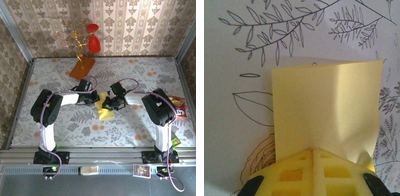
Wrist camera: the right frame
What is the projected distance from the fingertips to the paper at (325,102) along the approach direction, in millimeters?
Close to 11 mm.
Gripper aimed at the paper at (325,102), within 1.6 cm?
No.
